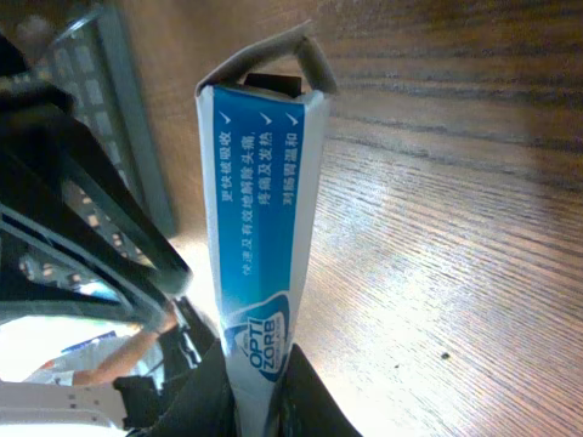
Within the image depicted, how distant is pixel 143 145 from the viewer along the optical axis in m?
0.48

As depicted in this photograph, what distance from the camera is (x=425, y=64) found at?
117mm

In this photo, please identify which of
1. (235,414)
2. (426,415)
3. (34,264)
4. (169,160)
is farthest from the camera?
(169,160)

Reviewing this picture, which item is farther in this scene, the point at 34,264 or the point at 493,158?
the point at 34,264

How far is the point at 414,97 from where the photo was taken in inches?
4.87

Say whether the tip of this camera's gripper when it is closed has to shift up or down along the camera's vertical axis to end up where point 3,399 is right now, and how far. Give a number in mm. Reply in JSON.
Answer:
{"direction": "down", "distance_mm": 126}

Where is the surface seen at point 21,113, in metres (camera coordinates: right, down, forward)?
(-0.106, -0.041, 0.144)

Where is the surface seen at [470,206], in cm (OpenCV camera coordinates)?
(5.2, -0.3, 11.9)

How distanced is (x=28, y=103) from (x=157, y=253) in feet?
0.27

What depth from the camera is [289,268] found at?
2.43 inches

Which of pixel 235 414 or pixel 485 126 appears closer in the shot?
pixel 235 414

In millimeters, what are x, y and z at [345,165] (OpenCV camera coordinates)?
(21, -21, 163)

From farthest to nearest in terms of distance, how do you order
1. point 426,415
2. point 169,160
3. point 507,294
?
point 169,160, point 426,415, point 507,294

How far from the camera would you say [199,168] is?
1.112 ft

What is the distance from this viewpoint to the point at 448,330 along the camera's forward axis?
142mm

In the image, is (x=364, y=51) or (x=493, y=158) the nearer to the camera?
(x=493, y=158)

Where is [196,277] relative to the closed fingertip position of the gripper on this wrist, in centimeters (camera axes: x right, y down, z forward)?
(-11.3, 4.1, 40.0)

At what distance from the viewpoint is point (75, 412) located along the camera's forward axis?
0.37m

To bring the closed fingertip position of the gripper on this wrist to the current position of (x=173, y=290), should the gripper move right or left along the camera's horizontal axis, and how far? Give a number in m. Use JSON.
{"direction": "left", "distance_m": 0.040}

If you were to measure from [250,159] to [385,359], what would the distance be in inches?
6.09

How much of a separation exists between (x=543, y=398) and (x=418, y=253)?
0.05m

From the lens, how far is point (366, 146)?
14.9 cm

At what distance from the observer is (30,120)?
14.3 cm

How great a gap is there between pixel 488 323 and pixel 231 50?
18.3 cm

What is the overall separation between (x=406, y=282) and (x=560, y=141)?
7.5 centimetres

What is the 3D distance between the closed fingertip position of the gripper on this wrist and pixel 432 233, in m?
0.07
